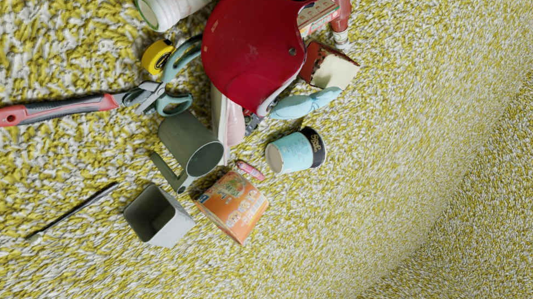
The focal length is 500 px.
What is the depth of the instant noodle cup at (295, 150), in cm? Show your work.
Edge pixels: (267, 165), (323, 140)
Real size: about 14.8 cm
Apparent size = sqrt((323 - 267)^2 + (165 - 140)^2) = 61 px
Distance from the camera = focal length * real size / apparent size = 500 * 14.8 / 61 = 121.3 cm
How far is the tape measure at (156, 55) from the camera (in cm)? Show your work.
Edge pixels: (167, 39), (147, 71)
Real size: about 5.9 cm
Apparent size = sqrt((167 - 147)^2 + (71 - 39)^2) = 38 px
Distance from the camera = focal length * real size / apparent size = 500 * 5.9 / 38 = 77.6 cm
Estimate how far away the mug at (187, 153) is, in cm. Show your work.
Edge pixels: (164, 118), (206, 174)
Real size: about 12.8 cm
Apparent size = sqrt((206 - 164)^2 + (174 - 118)^2) = 70 px
Distance from the camera = focal length * real size / apparent size = 500 * 12.8 / 70 = 91.4 cm
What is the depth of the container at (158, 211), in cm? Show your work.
Edge pixels: (136, 197), (179, 240)
Real size: about 12.4 cm
Apparent size = sqrt((179 - 136)^2 + (240 - 197)^2) = 61 px
Distance from the camera = focal length * real size / apparent size = 500 * 12.4 / 61 = 101.6 cm
